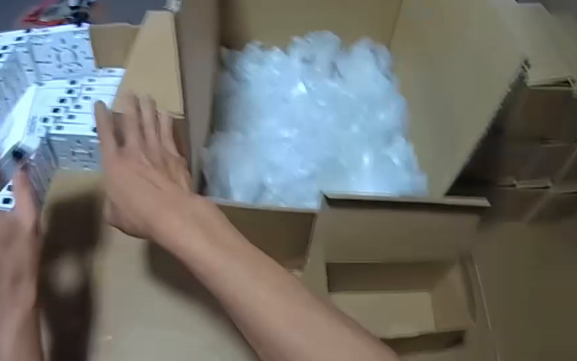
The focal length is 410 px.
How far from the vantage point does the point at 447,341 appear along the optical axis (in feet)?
1.548

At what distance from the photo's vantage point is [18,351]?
265 mm

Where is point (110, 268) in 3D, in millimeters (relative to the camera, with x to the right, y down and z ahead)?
(-236, 122, 513)

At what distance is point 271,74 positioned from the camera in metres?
0.609

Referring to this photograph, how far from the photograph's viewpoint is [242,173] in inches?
19.38

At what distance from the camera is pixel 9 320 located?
0.888 ft

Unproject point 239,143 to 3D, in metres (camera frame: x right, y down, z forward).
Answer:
(-0.061, -0.047, 0.517)

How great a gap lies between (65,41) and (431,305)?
2.243 feet

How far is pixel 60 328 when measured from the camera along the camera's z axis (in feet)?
1.437

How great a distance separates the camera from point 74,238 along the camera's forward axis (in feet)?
1.703

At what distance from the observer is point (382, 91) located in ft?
2.005

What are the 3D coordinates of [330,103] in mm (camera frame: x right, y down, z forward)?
(59, -102, 549)

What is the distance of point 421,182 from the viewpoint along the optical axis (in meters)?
0.509
